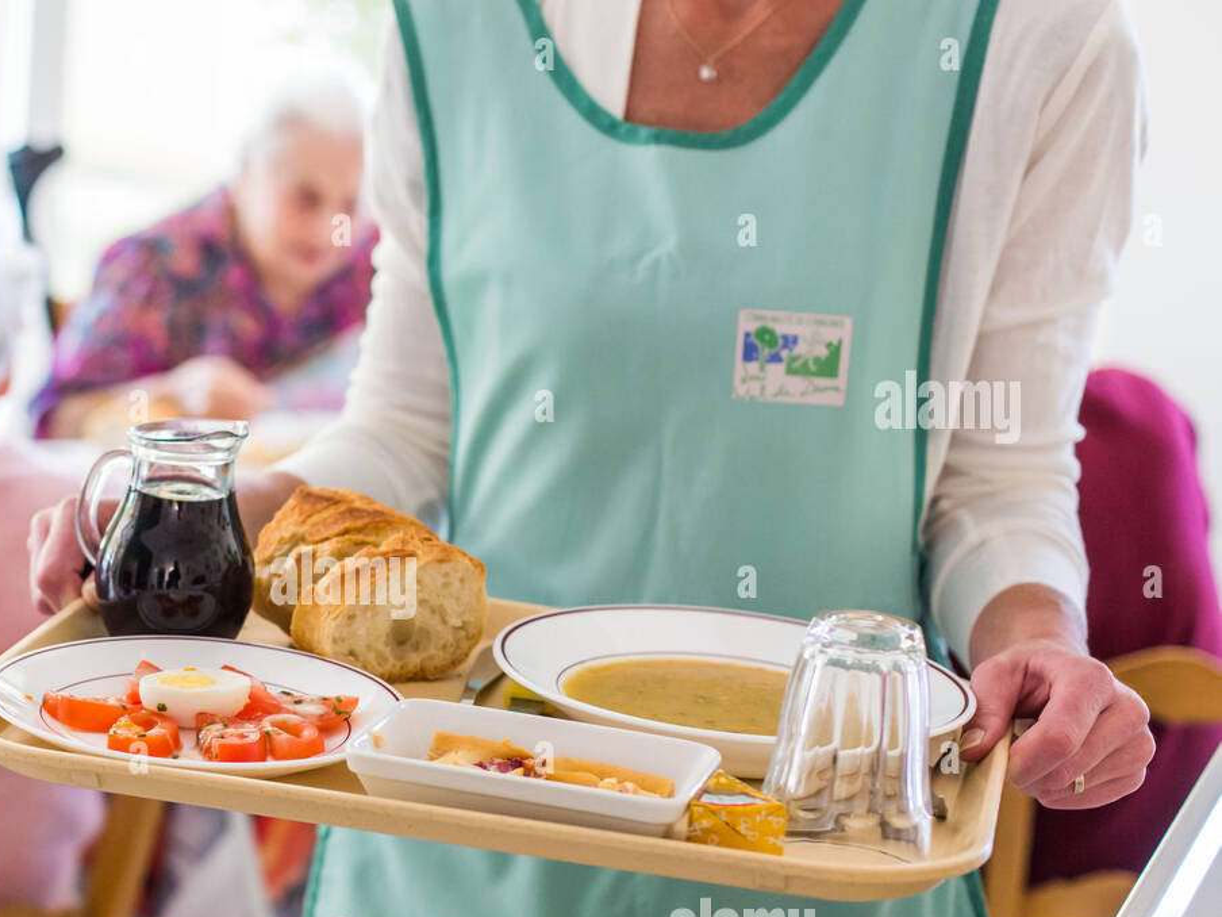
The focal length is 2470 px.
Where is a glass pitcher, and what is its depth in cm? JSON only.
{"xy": [172, 532], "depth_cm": 115.7}
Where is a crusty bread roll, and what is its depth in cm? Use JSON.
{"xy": [368, 586], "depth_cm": 115.3}
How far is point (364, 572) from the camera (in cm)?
115.7
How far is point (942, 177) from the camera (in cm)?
123.3
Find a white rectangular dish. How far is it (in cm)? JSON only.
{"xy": [525, 795], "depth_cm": 100.2}
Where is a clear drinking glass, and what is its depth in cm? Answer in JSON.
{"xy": [857, 735], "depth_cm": 102.2}
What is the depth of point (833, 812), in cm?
101.3
